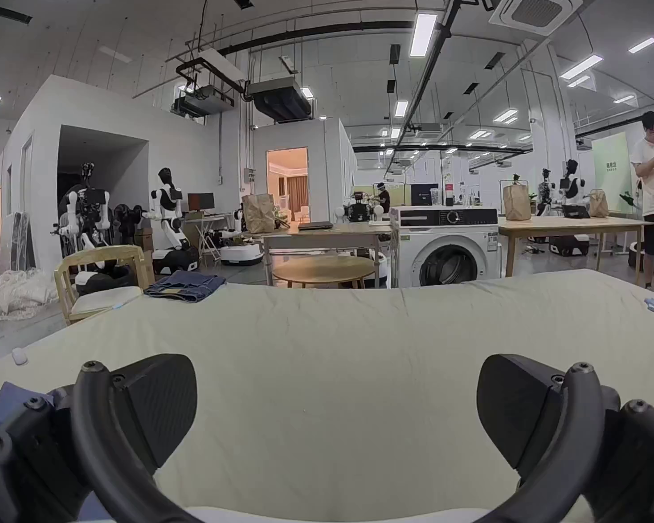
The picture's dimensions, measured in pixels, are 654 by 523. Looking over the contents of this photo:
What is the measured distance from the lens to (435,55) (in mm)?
3230

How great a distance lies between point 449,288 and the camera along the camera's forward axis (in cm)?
86.1

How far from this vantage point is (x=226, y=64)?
3.120 meters

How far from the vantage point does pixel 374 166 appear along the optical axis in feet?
24.617

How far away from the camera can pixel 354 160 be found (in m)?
7.518

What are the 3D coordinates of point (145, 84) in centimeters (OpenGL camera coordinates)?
(-444.8, 404.7, -401.4)

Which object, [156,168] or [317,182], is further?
[317,182]

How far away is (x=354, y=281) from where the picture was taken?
5.340 feet

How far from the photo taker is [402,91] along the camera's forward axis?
22.730ft

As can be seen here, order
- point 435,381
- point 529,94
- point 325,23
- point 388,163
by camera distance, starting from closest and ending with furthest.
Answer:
point 435,381
point 325,23
point 529,94
point 388,163

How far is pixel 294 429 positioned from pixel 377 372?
7.63 inches

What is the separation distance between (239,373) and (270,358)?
7.8 cm

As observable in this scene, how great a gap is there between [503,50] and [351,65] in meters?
4.481

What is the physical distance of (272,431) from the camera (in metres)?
0.312

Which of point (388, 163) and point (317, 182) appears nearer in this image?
point (317, 182)

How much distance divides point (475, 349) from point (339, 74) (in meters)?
8.126

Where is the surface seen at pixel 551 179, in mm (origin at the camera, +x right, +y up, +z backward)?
(5108, 1692, -4053)

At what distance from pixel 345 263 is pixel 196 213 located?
395.7 centimetres

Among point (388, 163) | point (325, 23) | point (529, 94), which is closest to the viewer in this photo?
point (325, 23)

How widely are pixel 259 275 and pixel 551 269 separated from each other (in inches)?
153.01

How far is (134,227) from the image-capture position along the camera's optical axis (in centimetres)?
346.4

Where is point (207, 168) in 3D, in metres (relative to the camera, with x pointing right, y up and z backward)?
(-2.873, 2.144, -5.340)

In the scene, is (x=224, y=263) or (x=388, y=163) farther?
(x=388, y=163)
